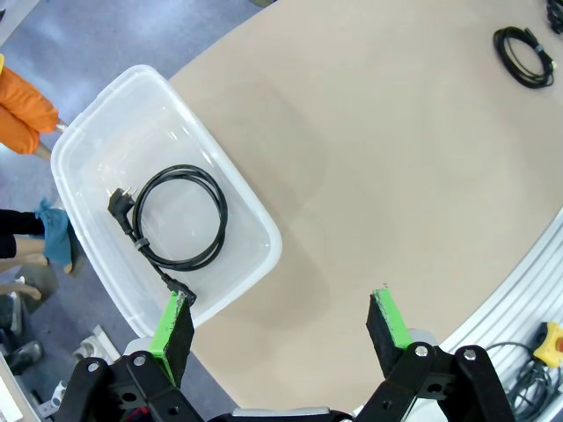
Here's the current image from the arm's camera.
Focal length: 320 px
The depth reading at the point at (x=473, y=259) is 40.6 cm.
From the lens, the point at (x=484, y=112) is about 42.1 cm away.
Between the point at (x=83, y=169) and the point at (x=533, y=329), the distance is 92.2 cm.
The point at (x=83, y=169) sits 42.9 cm from the camera.
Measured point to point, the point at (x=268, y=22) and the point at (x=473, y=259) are 50.5 cm apart.
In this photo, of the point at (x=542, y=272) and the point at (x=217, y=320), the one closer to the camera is the point at (x=217, y=320).
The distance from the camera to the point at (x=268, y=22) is 47.8 cm.
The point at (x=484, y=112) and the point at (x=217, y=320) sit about 52.7 cm from each other.
